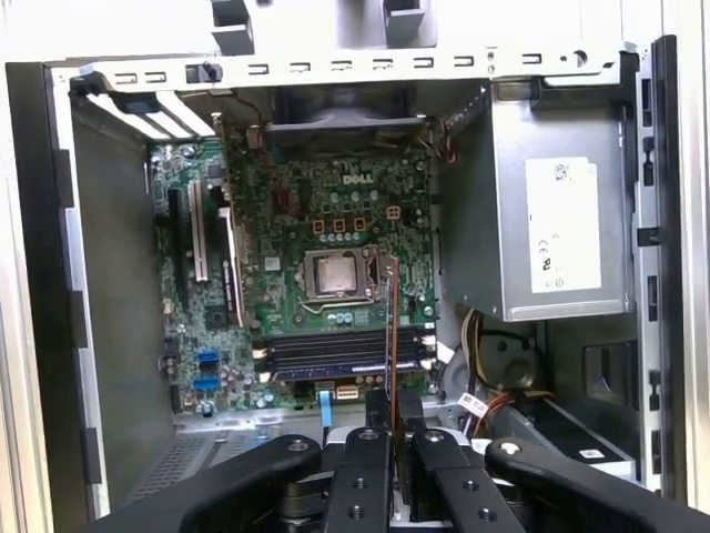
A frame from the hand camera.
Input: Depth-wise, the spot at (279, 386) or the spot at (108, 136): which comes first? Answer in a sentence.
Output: The spot at (108, 136) is closer.
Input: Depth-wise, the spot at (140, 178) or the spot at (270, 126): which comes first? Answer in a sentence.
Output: The spot at (270, 126) is closer.
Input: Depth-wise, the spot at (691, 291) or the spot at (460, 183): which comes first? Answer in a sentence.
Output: The spot at (691, 291) is closer.
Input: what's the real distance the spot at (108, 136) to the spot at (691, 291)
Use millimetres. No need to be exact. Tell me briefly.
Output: Close to 400 mm.
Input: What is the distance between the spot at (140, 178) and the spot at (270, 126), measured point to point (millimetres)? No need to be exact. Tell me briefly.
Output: 183 mm
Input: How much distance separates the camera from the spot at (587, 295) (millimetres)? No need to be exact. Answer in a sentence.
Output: It's roughly 261 mm from the lens.
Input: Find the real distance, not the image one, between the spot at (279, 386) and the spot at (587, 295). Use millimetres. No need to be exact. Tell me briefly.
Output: Looks like 265 mm.
